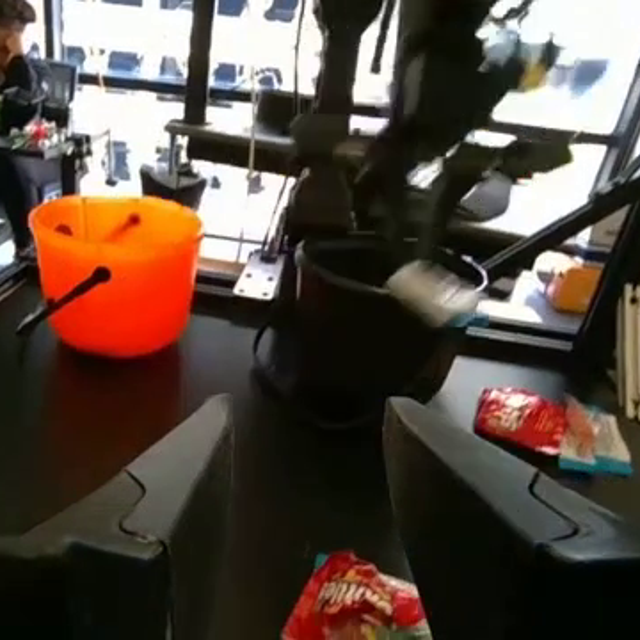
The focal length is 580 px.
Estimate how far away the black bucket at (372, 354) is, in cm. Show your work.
Actual size ≈ 14.7 cm
Edge pixels: (294, 333), (463, 327)
Size in the image = √((463 − 294)² + (333 − 327)²) = 169 px
Depth = focal length × actual size ÷ size in the image = 580 × 14.7 ÷ 169 = 50.4 cm
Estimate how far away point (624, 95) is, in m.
2.860
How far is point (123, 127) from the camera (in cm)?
328.8
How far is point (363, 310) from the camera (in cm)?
47.3
